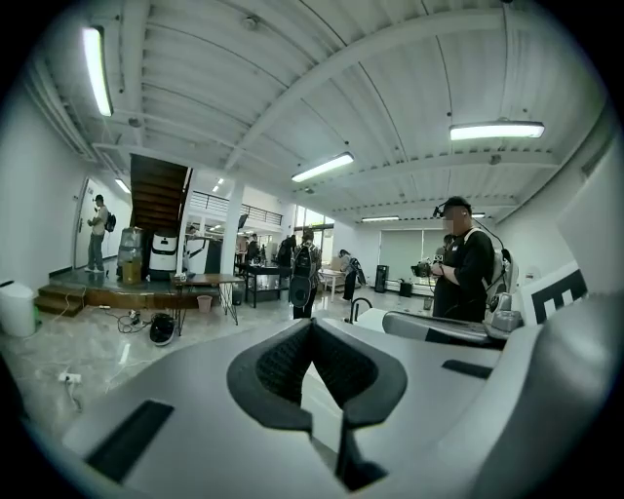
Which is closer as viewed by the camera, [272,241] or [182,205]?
[182,205]

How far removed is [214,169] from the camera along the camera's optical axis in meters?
2.289

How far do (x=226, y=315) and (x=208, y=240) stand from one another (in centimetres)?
156.5

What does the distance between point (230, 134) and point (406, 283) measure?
601.7 cm

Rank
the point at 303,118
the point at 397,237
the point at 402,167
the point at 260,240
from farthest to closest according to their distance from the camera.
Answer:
the point at 397,237
the point at 260,240
the point at 402,167
the point at 303,118

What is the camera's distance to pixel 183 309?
1976 millimetres

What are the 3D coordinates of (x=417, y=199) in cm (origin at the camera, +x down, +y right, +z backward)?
(-129.7, 283.6, -335.5)

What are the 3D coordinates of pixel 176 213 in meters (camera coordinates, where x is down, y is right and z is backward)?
(-0.736, -2.929, -2.513)

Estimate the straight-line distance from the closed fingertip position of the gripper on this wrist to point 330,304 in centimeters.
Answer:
356.8

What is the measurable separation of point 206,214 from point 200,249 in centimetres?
91.5

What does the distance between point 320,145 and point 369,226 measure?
3598mm

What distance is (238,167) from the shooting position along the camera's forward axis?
260.9 cm

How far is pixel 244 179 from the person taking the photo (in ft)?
9.017

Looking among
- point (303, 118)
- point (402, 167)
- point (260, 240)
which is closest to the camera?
point (303, 118)

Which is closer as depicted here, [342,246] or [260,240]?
[260,240]

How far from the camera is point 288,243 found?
4.098 metres

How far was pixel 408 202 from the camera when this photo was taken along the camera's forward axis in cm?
365.6

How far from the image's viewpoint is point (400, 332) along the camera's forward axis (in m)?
0.111

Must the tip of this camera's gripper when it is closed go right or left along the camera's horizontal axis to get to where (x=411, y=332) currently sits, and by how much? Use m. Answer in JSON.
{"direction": "right", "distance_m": 0.077}

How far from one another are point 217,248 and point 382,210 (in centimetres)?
445.9

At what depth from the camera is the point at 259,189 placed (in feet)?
10.029

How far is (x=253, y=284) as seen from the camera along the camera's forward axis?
302.4 centimetres

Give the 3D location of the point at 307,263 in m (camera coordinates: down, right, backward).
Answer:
(0.228, -0.059, -2.090)

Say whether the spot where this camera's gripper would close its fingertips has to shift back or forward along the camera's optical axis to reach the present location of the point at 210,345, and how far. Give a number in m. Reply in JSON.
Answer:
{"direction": "back", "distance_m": 0.051}

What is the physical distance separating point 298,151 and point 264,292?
9.831 feet

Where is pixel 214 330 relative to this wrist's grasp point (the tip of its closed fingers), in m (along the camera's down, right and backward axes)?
(1.111, -1.357, -1.574)

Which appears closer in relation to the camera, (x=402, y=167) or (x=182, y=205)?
(x=402, y=167)
